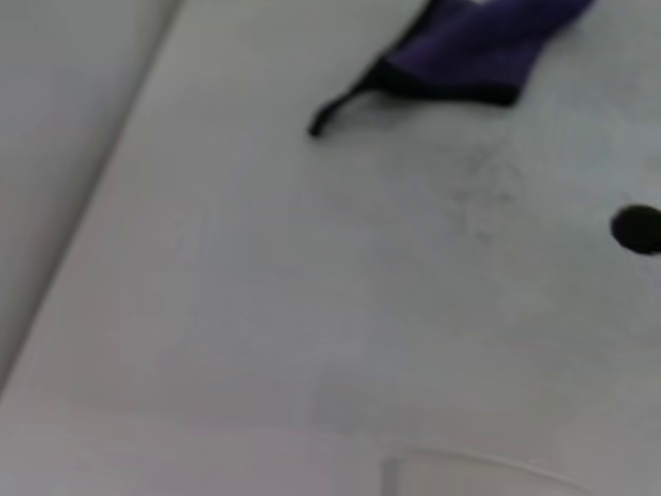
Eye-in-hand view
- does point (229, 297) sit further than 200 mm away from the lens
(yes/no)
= Yes
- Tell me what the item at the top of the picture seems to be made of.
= Fabric
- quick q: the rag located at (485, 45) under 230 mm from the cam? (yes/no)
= No
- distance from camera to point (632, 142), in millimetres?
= 375
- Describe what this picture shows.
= A blurry view of a pale grey surface with a purple item with black edging at the top, a dark round spot at the right, and a faint pale outline at the bottom.
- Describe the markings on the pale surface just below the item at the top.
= Faint grey smudges
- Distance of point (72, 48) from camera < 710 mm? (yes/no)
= Yes
